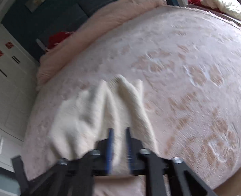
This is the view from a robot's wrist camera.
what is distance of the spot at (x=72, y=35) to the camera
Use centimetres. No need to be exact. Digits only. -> 99
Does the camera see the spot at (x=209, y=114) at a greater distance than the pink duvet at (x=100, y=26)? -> no
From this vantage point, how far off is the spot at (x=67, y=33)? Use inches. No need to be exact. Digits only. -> 42
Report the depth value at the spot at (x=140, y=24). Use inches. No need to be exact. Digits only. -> 25
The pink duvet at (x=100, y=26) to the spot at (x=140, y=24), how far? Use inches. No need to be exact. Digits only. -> 15
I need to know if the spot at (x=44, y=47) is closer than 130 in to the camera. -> yes
